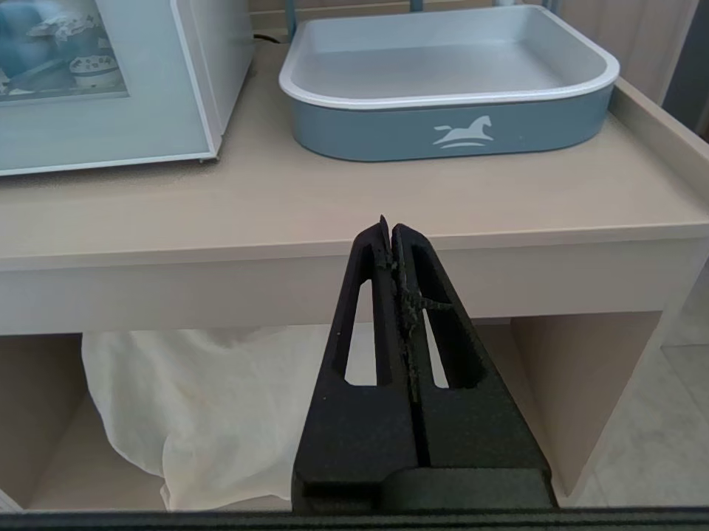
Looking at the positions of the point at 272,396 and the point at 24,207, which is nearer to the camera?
the point at 24,207

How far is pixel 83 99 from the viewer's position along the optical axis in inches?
16.34

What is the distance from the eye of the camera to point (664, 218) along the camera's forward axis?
0.36 metres

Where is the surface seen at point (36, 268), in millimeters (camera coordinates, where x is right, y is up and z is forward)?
(-257, -3, 382)

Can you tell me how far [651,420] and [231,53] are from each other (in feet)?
3.95

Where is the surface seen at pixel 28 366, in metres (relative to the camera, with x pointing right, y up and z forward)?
(-0.500, -0.154, 0.724)

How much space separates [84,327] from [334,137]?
0.29 metres

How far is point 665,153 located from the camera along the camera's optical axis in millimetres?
415

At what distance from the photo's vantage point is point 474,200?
397mm

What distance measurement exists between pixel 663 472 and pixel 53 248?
1.24 meters

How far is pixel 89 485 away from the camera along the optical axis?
2.404ft

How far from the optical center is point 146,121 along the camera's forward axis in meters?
0.43

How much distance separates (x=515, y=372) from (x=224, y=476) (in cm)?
50.7

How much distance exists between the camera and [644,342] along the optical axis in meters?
0.47

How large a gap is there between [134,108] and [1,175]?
6.92 inches

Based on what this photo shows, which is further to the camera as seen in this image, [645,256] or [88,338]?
[88,338]

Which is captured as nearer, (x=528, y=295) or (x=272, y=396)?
(x=528, y=295)

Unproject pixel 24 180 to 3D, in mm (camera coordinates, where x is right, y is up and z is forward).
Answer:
(-329, 85, 470)

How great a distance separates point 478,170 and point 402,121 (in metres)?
0.08

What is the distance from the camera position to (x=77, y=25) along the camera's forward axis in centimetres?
38.0

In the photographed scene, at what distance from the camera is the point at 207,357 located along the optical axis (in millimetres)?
619
